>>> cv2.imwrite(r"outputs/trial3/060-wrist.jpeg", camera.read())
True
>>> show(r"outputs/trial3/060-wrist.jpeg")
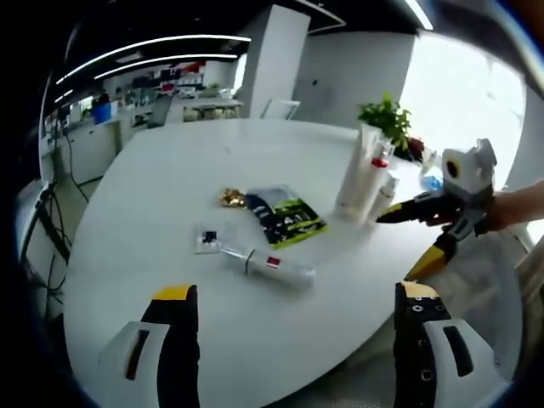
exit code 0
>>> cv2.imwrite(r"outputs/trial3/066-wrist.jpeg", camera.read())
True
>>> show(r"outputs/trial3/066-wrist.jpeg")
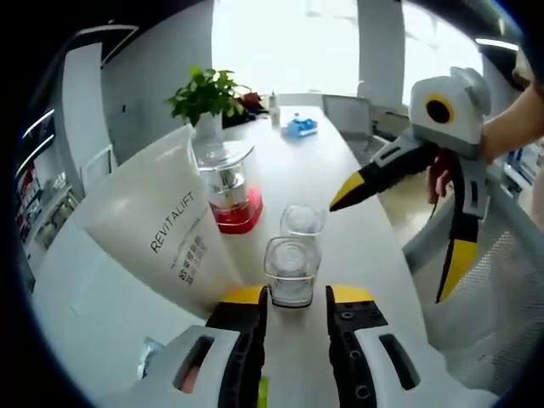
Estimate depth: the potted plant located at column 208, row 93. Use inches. Roughly 24.2 in
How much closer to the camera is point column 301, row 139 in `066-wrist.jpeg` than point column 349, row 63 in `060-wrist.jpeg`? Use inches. 55.6 in
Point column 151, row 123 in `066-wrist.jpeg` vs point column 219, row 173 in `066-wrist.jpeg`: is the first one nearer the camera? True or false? False
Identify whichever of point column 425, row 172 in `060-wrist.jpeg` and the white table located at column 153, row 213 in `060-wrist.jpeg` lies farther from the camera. Point column 425, row 172 in `060-wrist.jpeg`
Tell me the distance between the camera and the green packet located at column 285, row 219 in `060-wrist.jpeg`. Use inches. Roughly 12.4 in
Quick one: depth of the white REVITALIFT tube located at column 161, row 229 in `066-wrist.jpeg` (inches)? Roughly 2.1 in
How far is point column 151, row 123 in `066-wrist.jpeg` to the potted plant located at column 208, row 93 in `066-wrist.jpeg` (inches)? Roughly 82.6 in
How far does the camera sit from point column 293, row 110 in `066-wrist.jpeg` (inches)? Roughly 50.7 in
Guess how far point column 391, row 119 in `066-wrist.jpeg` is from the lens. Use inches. Roughly 68.9 in
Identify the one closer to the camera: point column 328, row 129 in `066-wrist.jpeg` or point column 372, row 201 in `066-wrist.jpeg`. Point column 372, row 201 in `066-wrist.jpeg`
